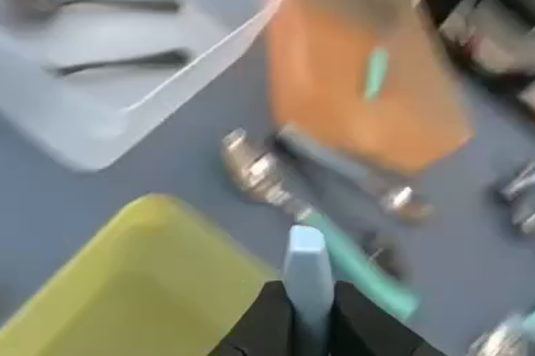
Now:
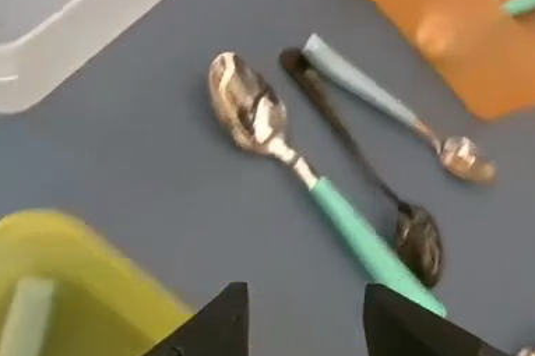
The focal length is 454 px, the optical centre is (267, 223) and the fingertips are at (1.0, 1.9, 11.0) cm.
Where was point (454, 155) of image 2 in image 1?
[398, 199]
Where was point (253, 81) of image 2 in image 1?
[258, 146]
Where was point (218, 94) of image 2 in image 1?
[230, 154]
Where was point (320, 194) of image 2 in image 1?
[310, 222]
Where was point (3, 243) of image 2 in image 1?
[124, 228]
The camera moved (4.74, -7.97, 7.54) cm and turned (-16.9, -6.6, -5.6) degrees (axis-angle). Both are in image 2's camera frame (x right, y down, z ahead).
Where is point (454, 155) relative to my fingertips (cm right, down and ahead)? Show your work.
In image 1: (398, 199)
Lens distortion: small
With the camera's turn undone = (398, 199) rotated by (16.9, 6.6, 5.6) degrees = (476, 72)
Disparity in y = 72 - 155 = -83 px
Pixels from centre = 72 - 223 = -151 px
Depth = (focal length * move down - pixels from centre * move ahead) / disparity = (454 * (-7.97) - (-151) * 7.54) / (-83) = (-3618.38 - (-1138.54)) / (-83) = -2479.84 / (-83) = 29.9 cm
Right of the camera = (x - centre x) * depth / focal length = (454 - 267) * 29.9 / 454 = 12.3 cm
Down from the camera = (y - centre y) * depth / focal length = (155 - 223) * 29.9 / 454 = -4.5 cm
Offset = (right, down, depth) - fingertips = (12.3, -4.5, 29.9) - (1.0, 1.9, 11.0) = (11.3, -6.4, 18.9) cm
Between the fingers? no
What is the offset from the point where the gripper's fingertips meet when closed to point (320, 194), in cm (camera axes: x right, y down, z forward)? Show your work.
In image 1: (310, 222)
Lens distortion: small
With the camera's turn undone = (310, 222) rotated by (16.9, 6.6, 5.6) degrees = (374, 90)
Disparity in y = 90 - 194 = -104 px
Pixels from centre = 90 - 223 = -133 px
Depth = (focal length * move down - pixels from centre * move ahead) / disparity = (454 * (-7.97) - (-133) * 7.54) / (-104) = (-3618.38 - (-1002.82)) / (-104) = -2615.56 / (-104) = 25.1 cm
Right of the camera = (x - centre x) * depth / focal length = (320 - 267) * 25.1 / 454 = 2.9 cm
Down from the camera = (y - centre y) * depth / focal length = (194 - 223) * 25.1 / 454 = -1.6 cm
Offset = (right, down, depth) - fingertips = (2.9, -1.6, 25.1) - (1.0, 1.9, 11.0) = (1.9, -3.5, 14.1) cm
Between the fingers? no
